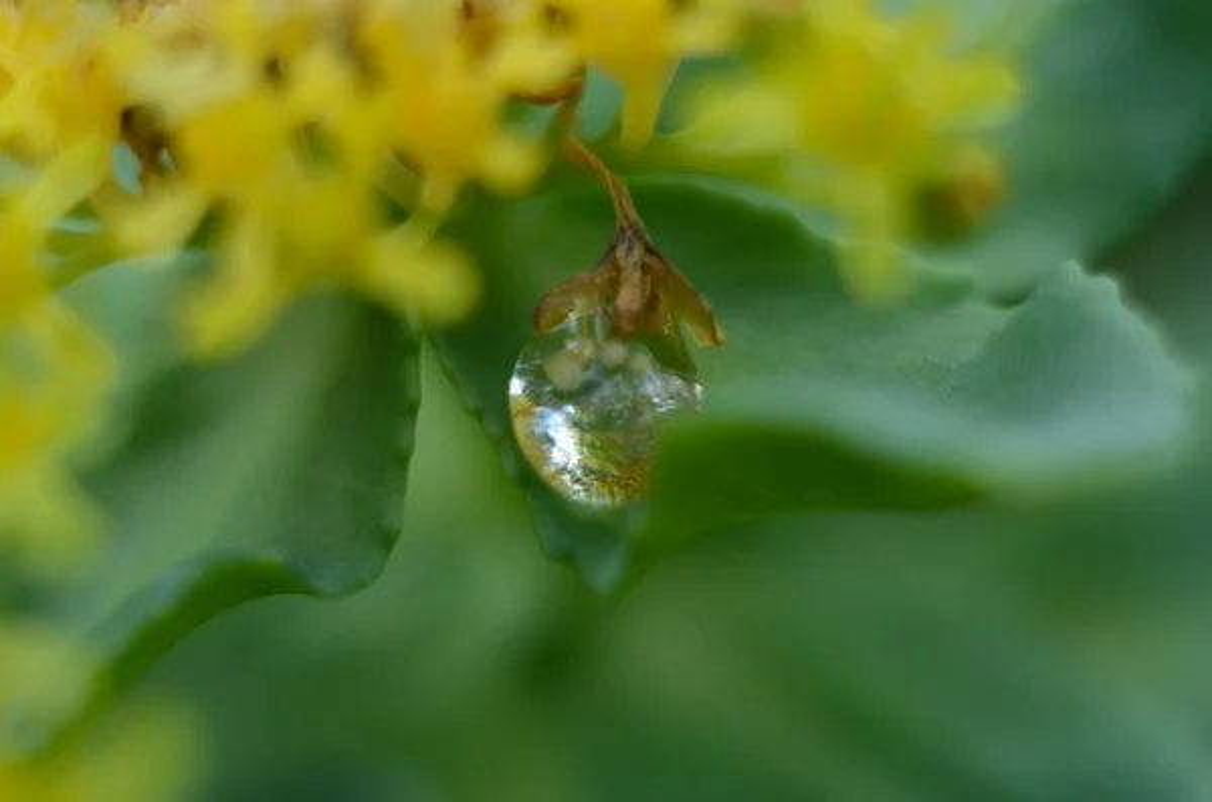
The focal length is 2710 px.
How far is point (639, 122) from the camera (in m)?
0.06
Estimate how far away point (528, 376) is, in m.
0.06
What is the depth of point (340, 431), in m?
0.06
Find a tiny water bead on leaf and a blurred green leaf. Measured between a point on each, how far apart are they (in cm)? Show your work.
Tiny water bead on leaf: pixel (607, 362), depth ≈ 5.8 cm
Blurred green leaf: pixel (829, 372), depth ≈ 6.0 cm
Difference in the image plane ≈ 0.5 cm
Depth difference = 6.0 - 5.8 = 0.2 cm
Distance = √(difference in the image plane² + depth difference²) = √(0.5² + 0.2²) = 0.5 cm
